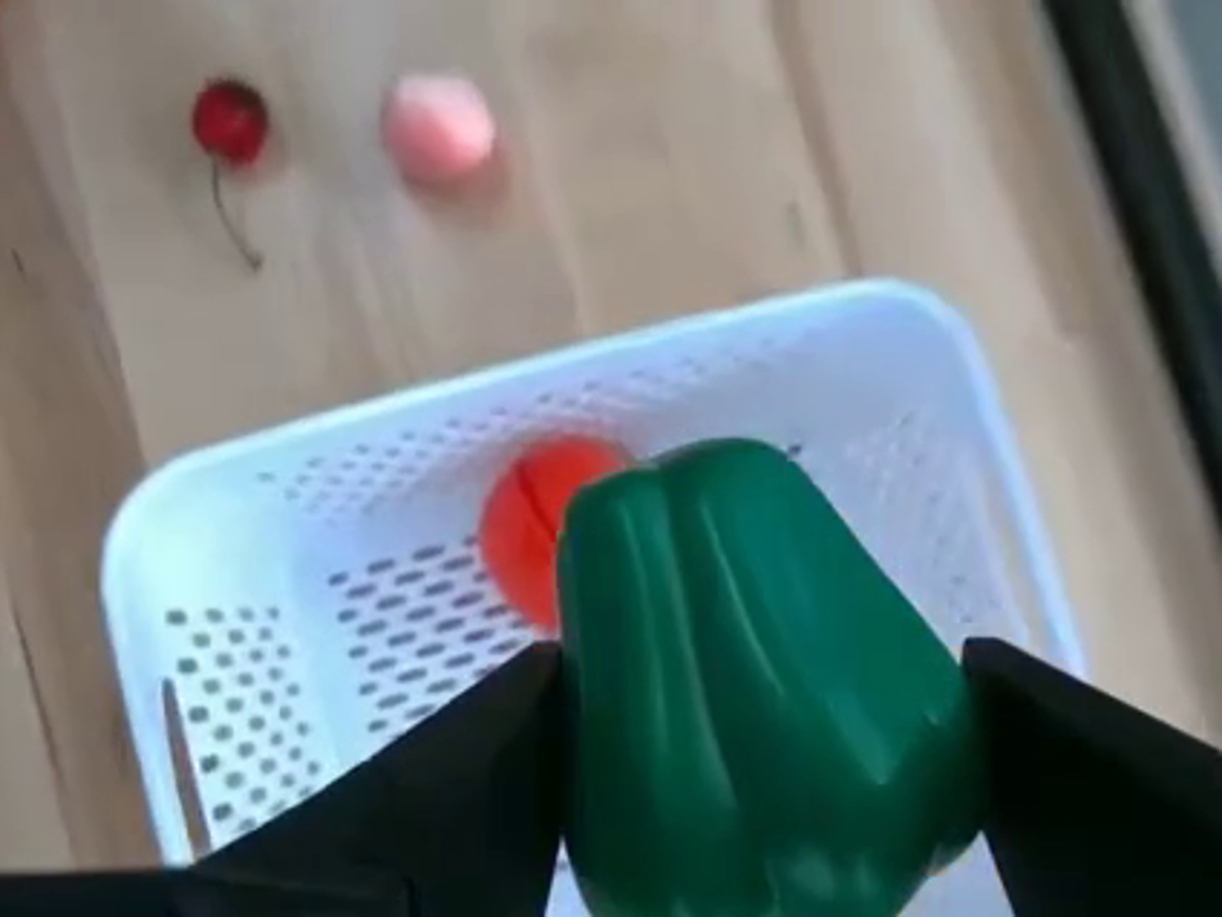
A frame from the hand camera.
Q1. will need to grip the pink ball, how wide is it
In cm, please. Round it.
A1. 3

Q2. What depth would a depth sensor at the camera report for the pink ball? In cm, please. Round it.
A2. 27

